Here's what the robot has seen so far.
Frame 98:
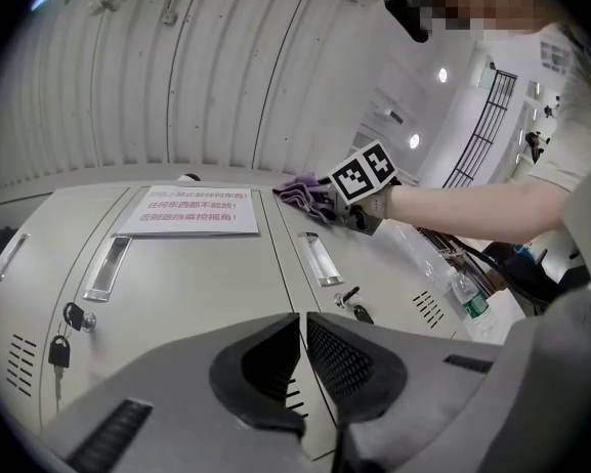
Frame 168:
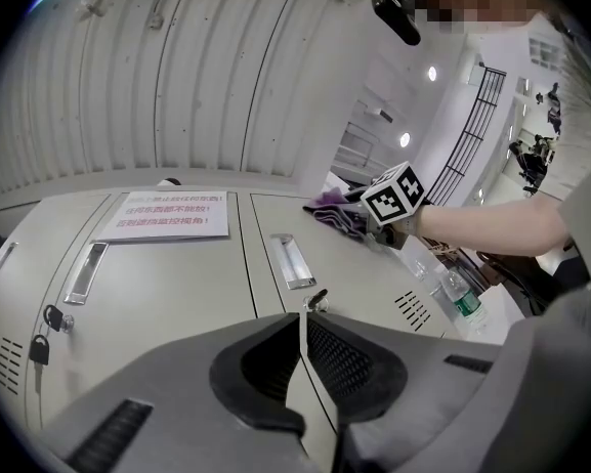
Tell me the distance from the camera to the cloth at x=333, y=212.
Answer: 336 mm
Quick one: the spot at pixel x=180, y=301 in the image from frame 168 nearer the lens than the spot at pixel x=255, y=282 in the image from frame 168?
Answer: yes
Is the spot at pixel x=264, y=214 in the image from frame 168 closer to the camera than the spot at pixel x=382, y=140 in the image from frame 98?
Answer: yes
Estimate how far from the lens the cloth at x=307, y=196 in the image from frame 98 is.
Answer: 328 mm
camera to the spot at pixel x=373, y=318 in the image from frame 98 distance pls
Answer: 178 mm
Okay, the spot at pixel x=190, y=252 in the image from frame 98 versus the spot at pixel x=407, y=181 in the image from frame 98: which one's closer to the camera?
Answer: the spot at pixel x=190, y=252 in the image from frame 98
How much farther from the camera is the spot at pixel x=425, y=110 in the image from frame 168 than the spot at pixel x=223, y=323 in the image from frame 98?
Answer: 2977 mm
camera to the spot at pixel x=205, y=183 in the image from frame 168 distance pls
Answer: 1107 mm
